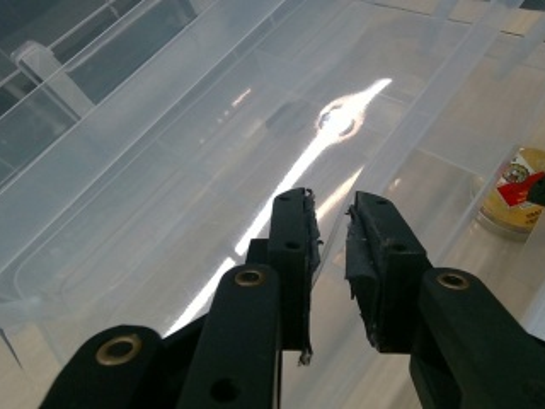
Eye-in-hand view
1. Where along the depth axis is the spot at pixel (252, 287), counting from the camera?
Along the camera's viewing axis, the spot at pixel (252, 287) is 0.070 metres out.
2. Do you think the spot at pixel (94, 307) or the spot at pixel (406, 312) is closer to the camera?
In this photo, of the spot at pixel (94, 307) and the spot at pixel (406, 312), the one closer to the camera is the spot at pixel (406, 312).
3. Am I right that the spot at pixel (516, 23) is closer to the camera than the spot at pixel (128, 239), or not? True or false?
false
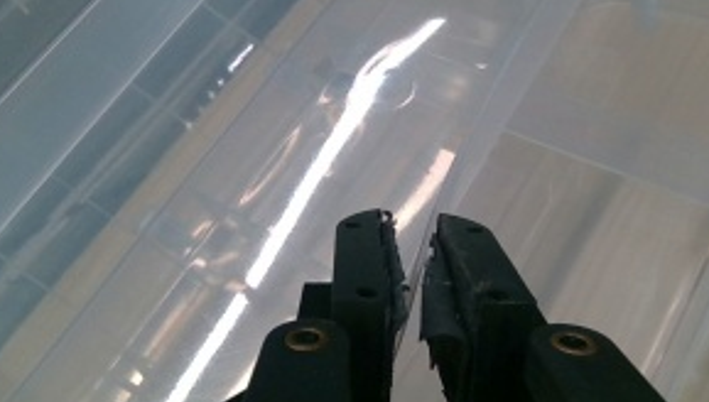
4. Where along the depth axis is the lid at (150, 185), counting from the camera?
Along the camera's viewing axis, the lid at (150, 185) is 0.340 metres out.
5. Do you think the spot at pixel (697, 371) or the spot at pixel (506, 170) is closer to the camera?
In this photo, of the spot at pixel (697, 371) and the spot at pixel (506, 170), the one closer to the camera is the spot at pixel (697, 371).
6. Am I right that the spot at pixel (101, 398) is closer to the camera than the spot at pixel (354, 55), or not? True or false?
true
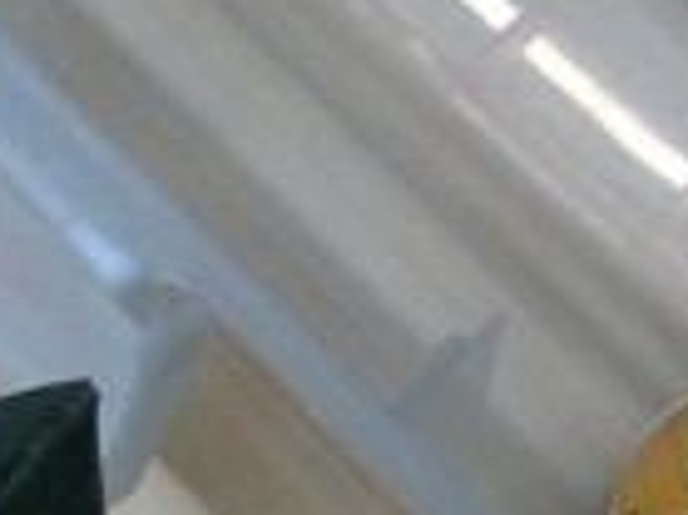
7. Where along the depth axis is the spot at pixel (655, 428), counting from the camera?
Along the camera's viewing axis, the spot at pixel (655, 428) is 0.180 metres out.
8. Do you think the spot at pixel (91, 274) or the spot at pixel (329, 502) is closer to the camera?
In this photo, of the spot at pixel (91, 274) and the spot at pixel (329, 502), the one closer to the camera is the spot at pixel (91, 274).
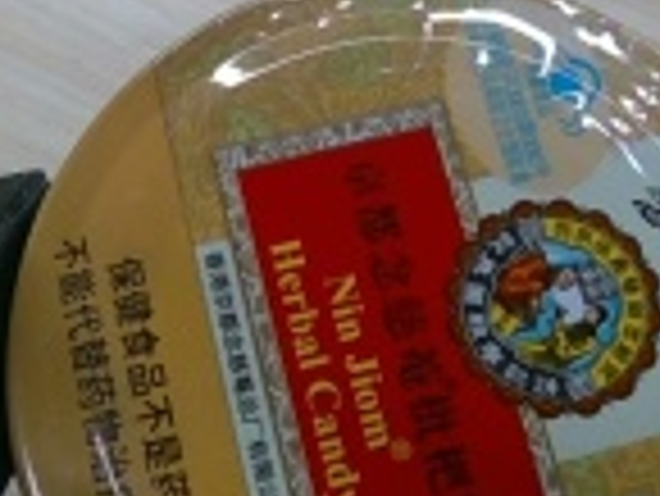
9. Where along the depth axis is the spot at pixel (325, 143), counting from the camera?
Along the camera's viewing axis, the spot at pixel (325, 143) is 0.079 metres out.
